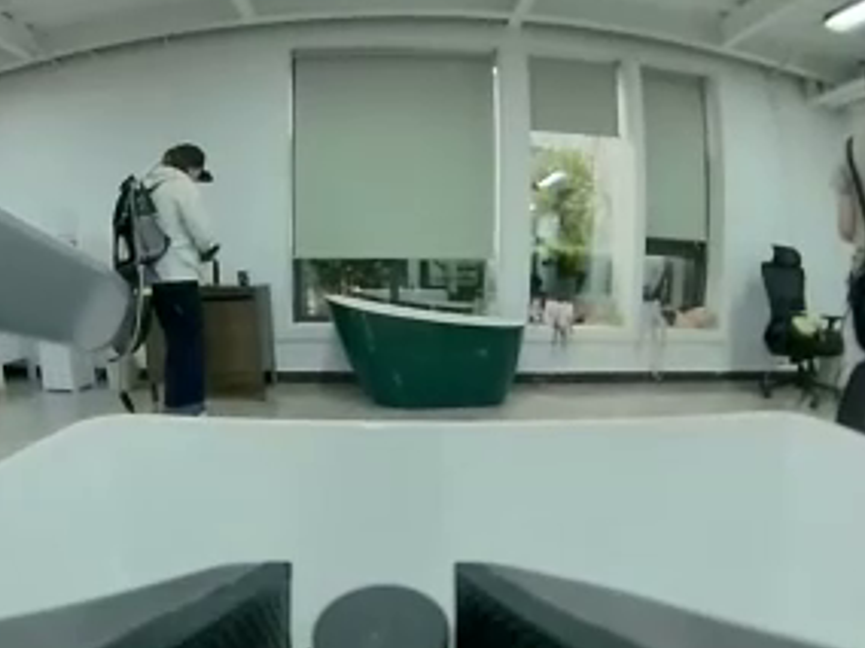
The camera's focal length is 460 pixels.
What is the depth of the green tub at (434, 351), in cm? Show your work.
True size ≈ 105.8 cm
Edge pixels: (345, 347), (517, 372)
Apparent size = √((517 - 345)² + (372 - 347)²) = 174 px
Depth = focal length · true size / apparent size = 460 · 105.8 / 174 = 279.7 cm
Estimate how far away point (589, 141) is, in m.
3.178
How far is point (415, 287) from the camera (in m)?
3.434
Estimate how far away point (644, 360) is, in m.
3.236
